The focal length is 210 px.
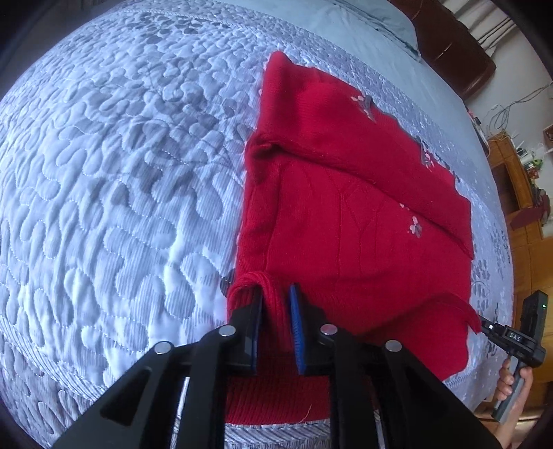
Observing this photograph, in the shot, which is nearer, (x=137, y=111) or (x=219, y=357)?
(x=219, y=357)

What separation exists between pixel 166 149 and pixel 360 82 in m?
0.374

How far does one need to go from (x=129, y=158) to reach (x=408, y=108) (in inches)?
21.64

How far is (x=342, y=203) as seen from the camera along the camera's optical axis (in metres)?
0.183

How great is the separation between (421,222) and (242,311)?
26.2cm

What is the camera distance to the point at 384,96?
0.332 m

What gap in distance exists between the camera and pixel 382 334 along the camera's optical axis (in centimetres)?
15.9

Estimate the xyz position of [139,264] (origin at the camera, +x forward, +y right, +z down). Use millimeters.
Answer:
(107, -81, 18)

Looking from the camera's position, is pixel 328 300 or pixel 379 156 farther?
pixel 379 156

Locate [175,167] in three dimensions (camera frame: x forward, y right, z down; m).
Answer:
(0.135, -0.072, -0.049)

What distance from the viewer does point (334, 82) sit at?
0.246 m

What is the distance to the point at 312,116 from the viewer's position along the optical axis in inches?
7.70

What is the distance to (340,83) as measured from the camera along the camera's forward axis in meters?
0.257

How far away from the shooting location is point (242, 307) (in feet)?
0.311

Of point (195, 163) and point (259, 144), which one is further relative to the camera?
point (259, 144)

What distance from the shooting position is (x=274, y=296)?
119 millimetres

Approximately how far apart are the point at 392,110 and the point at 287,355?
1.467 feet
